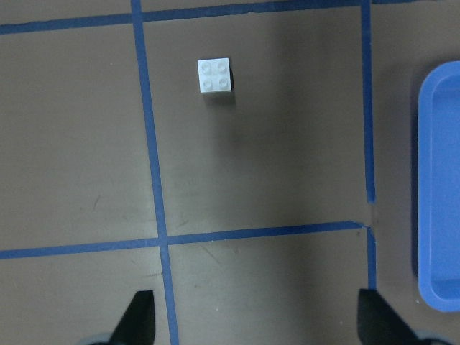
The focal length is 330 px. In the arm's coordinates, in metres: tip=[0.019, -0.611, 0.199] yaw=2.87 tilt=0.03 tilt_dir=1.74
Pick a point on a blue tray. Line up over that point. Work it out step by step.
Blue tray: at (440, 93)
Going straight down, the gripper lands at: (240, 201)
Offset right in the image ~ 0.210 m
Offset up in the image ~ 0.115 m
Image right, in the arm's axes = (cos(yaw), sin(yaw)) = (cos(2.87), sin(2.87)) = (-0.963, 0.268)
Image up, in the arm's axes = (-sin(yaw), cos(yaw)) = (-0.268, -0.963)
Move = offset right * image right + offset up * image up = 0.210 * (-0.963, 0.268) + 0.115 * (-0.268, -0.963) = (-0.233, -0.054) m
Target = tip + move = (0.019, -0.611) + (-0.233, -0.054) = (-0.214, -0.665) m
Distance to move = sqrt((-0.233)**2 + (-0.054)**2) = 0.239 m
Lined up before moving (within 0.02 m)? 0.239 >= 0.02, so no
